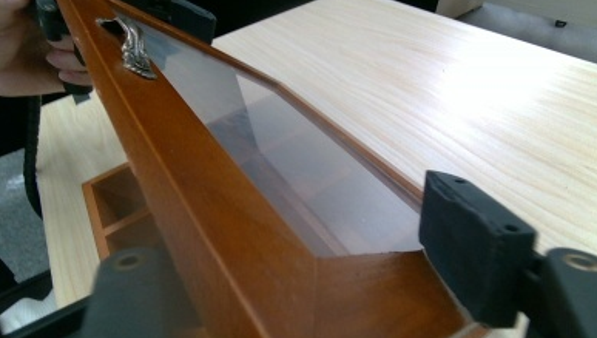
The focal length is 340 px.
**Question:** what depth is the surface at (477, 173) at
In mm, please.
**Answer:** 302 mm

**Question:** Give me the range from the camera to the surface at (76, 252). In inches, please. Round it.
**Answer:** 12 in

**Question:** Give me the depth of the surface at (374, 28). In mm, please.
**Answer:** 533 mm

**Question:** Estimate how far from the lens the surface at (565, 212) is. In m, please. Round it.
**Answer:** 0.26 m

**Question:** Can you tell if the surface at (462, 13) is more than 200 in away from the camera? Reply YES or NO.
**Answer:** NO

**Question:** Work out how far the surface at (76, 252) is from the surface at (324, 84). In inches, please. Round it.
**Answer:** 13 in

